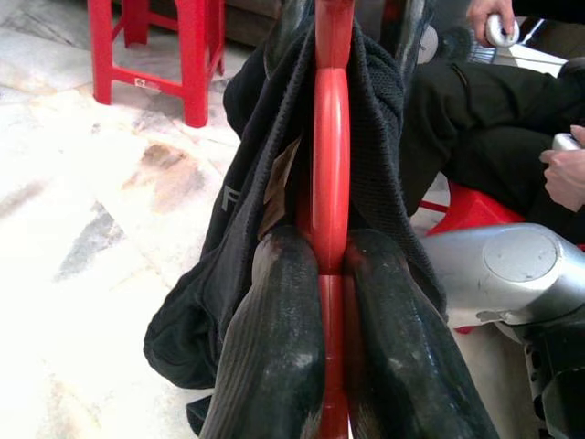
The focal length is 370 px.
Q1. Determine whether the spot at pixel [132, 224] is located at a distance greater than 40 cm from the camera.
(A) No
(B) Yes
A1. (B)

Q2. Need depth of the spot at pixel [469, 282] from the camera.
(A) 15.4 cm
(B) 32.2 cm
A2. (B)

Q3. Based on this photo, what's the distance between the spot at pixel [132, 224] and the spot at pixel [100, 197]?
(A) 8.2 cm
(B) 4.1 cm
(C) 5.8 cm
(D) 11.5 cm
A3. (D)

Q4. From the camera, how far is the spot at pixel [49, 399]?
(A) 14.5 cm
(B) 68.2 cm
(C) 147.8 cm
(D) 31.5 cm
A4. (B)

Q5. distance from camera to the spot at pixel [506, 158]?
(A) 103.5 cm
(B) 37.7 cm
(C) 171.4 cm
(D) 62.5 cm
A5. (D)

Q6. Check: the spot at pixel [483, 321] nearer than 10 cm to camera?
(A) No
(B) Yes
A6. (A)

